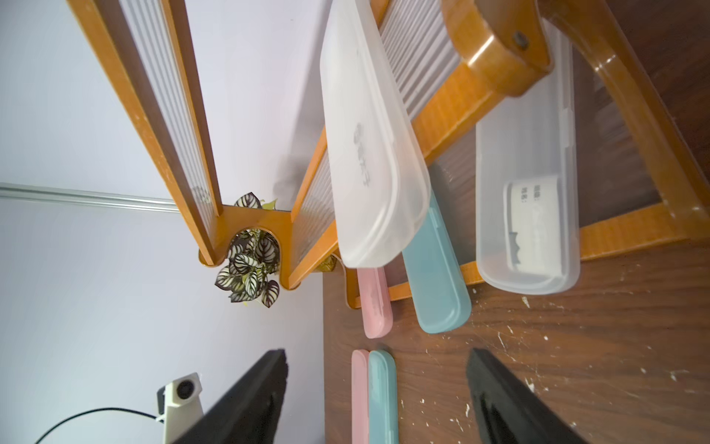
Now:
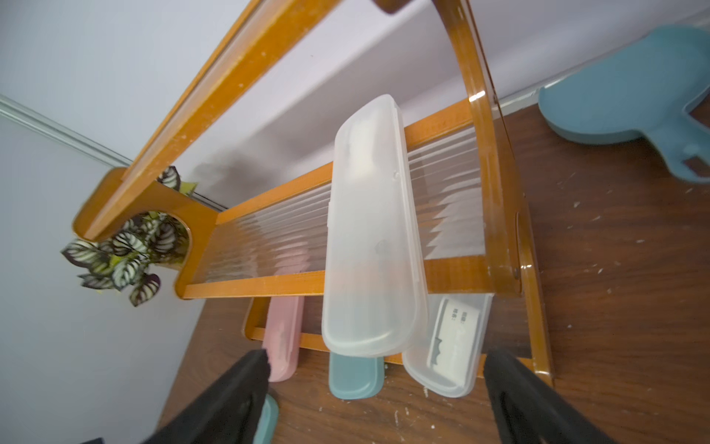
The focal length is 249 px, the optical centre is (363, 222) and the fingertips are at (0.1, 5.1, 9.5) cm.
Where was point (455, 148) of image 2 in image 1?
out of view
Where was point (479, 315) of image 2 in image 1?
[558, 179]
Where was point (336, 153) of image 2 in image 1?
[321, 82]
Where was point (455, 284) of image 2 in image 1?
[448, 121]
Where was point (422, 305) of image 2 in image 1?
[406, 165]
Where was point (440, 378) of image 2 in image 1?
[529, 276]
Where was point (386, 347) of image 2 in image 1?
[382, 229]
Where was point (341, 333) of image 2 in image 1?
[350, 242]
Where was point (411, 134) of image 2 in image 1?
[378, 4]
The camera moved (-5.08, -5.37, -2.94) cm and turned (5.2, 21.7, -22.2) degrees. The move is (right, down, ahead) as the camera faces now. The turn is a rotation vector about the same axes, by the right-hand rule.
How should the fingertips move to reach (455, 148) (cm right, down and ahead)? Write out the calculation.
Match in image 1: out of view, so can't triangulate
Estimated depth ≈ 18.4 cm
Right of the camera ≈ 6.8 cm
Down from the camera ≈ -5.1 cm
From the fingertips = (right, down, depth) − fingertips = (6.8, -5.1, 18.4) − (0.1, 5.1, 9.5) = (6.7, -10.2, 8.9) cm
Would the fingertips close on that exact spot? no
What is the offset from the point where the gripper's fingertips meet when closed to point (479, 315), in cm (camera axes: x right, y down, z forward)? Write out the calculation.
Match in image 1: (558, 179)
Lens distortion: small, but non-square pixels can throw off triangulation
Estimated depth ≈ 23.4 cm
Right of the camera ≈ 10.9 cm
Down from the camera ≈ 8.1 cm
From the fingertips = (right, down, depth) − fingertips = (10.9, 8.1, 23.4) − (0.1, 5.1, 9.5) = (10.8, 3.0, 13.9) cm
Would the fingertips close on that exact spot? no
